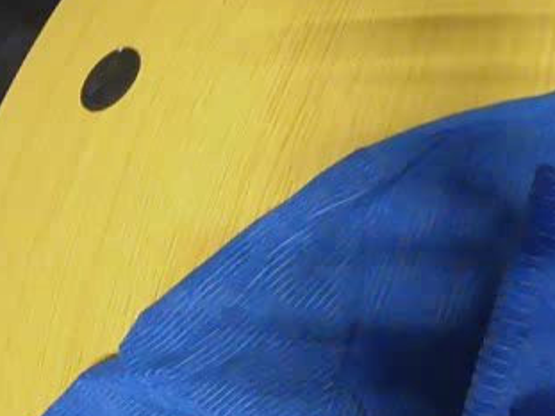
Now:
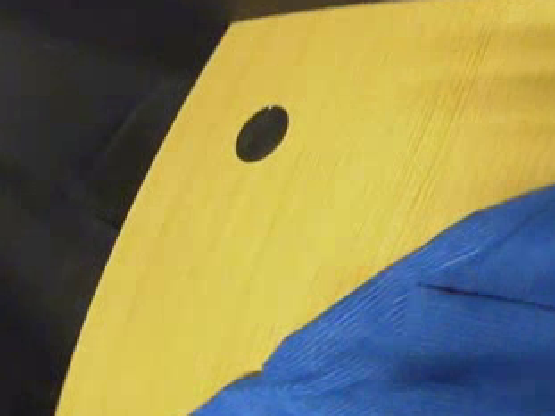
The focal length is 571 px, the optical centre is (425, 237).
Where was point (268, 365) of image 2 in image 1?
[126, 346]
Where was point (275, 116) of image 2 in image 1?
[125, 59]
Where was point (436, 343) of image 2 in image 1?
[317, 301]
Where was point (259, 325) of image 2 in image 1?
[113, 299]
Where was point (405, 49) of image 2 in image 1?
out of view
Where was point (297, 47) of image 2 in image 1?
out of view
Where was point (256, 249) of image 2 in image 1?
[104, 209]
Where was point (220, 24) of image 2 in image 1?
out of view
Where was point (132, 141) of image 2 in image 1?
out of view
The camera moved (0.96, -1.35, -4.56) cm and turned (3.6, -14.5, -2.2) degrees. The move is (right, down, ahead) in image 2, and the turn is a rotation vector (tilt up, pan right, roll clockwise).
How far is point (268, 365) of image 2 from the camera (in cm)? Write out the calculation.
Same point in image 1: (126, 346)
Lens distortion: too large to triangulate
Estimated depth: about 33.2 cm
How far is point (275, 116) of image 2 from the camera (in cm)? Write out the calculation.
Same point in image 1: (125, 59)
Lens distortion: too large to triangulate
Estimated depth: about 42.9 cm
